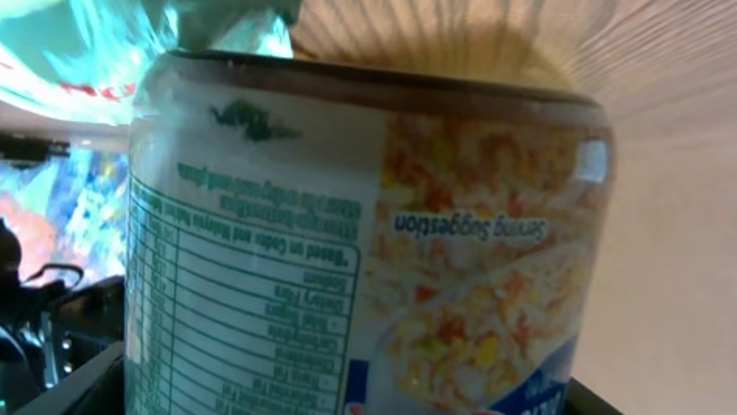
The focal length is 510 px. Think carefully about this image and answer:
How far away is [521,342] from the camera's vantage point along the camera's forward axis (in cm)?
6.4

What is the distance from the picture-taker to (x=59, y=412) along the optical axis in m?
0.063

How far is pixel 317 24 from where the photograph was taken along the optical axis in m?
0.148

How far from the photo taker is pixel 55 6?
2.65 inches

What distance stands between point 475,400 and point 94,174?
125.9 centimetres

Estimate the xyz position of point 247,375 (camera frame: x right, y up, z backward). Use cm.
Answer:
(-1.4, -2.0, -6.0)

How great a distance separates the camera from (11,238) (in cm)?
50.6

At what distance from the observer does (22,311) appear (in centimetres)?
46.4

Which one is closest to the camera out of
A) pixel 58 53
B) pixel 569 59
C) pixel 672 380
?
pixel 58 53

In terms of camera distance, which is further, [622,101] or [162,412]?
[622,101]

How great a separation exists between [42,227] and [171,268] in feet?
4.327

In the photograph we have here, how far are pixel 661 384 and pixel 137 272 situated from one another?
69.0 cm

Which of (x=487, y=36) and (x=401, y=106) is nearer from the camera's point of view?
(x=401, y=106)

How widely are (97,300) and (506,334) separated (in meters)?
0.473

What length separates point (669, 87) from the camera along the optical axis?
242 mm

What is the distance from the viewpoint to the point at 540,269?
63mm

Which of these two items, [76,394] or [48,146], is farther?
[48,146]

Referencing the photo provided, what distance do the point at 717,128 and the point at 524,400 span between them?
41.1 cm

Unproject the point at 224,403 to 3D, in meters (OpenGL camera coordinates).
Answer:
(-0.018, -0.024, -0.061)

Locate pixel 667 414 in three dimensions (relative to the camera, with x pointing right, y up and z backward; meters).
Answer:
(0.337, -0.234, -0.605)

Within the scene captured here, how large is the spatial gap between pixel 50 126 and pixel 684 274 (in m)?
0.666

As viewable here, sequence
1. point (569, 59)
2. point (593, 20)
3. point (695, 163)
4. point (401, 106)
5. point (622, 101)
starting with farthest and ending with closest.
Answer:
point (695, 163), point (622, 101), point (569, 59), point (593, 20), point (401, 106)

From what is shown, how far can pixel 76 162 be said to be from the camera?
1.121 meters
